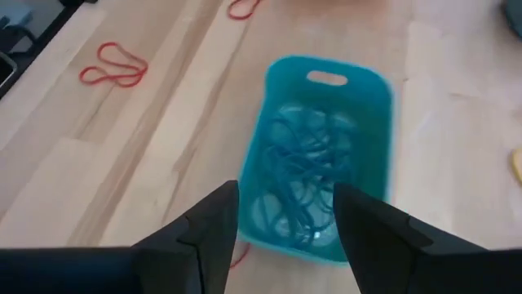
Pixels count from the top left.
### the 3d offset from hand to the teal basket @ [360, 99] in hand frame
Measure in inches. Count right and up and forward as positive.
3.0, 0.6, 5.4

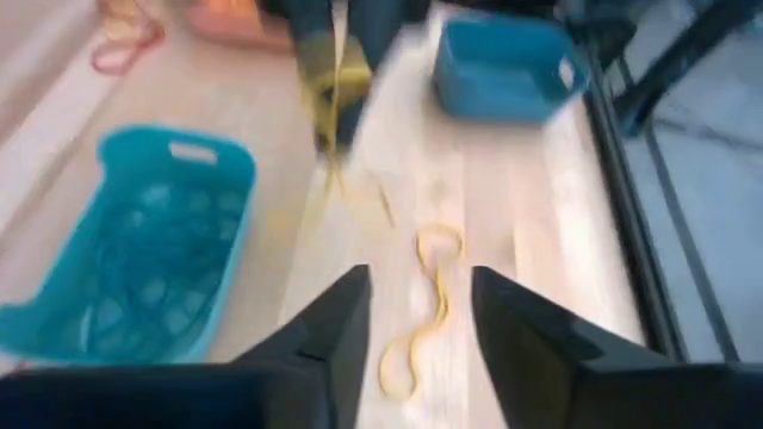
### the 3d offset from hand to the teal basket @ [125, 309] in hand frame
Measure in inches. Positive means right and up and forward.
-7.0, -3.5, 4.6

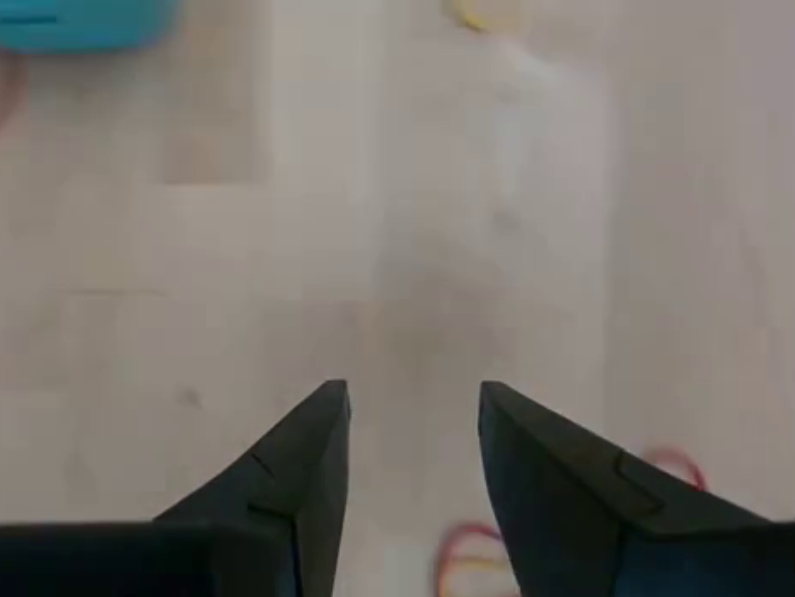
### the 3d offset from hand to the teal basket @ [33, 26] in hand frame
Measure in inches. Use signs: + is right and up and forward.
-5.1, 3.3, 5.0

